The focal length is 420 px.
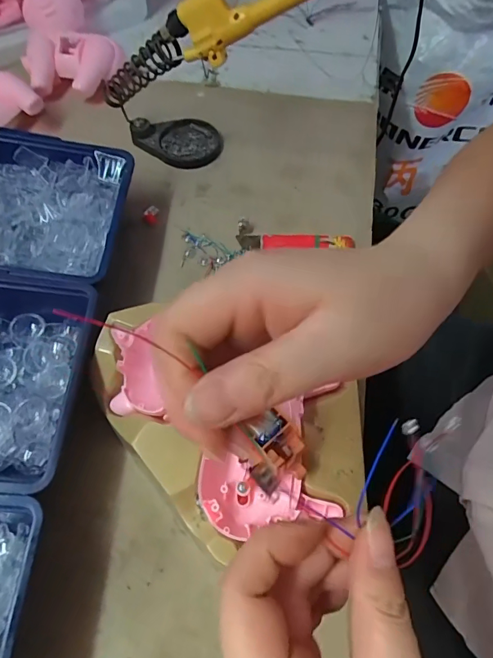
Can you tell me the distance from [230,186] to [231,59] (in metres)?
0.219

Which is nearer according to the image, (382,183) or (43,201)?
(43,201)

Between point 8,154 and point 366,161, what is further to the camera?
point 366,161

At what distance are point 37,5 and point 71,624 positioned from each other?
0.645m

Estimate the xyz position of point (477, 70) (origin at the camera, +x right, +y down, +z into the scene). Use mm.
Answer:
(340, -381, 618)

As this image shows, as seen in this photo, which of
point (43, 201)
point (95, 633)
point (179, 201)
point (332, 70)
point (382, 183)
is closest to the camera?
point (95, 633)

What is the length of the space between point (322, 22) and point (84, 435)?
59.8 cm

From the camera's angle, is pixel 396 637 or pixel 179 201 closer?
pixel 396 637

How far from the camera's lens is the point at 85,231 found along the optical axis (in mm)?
364

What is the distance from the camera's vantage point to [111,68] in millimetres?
505

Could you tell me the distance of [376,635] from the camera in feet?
0.426

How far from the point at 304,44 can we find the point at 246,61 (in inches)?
3.29

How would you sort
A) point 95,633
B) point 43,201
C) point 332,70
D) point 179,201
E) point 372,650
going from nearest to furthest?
point 372,650 < point 95,633 < point 43,201 < point 179,201 < point 332,70

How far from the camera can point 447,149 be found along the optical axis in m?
0.751

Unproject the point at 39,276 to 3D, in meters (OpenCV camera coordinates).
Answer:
(-0.153, -0.039, 0.310)

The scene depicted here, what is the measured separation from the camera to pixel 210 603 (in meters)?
0.261

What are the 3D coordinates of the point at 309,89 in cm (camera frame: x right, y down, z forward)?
(8.3, -31.5, 55.2)

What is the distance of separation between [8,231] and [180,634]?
1.082 ft

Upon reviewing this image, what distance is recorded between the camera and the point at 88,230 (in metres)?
0.364

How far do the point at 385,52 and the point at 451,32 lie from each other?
0.090 meters

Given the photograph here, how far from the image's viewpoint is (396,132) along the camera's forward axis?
72.1cm

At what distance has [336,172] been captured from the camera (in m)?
0.436

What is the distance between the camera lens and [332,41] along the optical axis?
0.541 meters
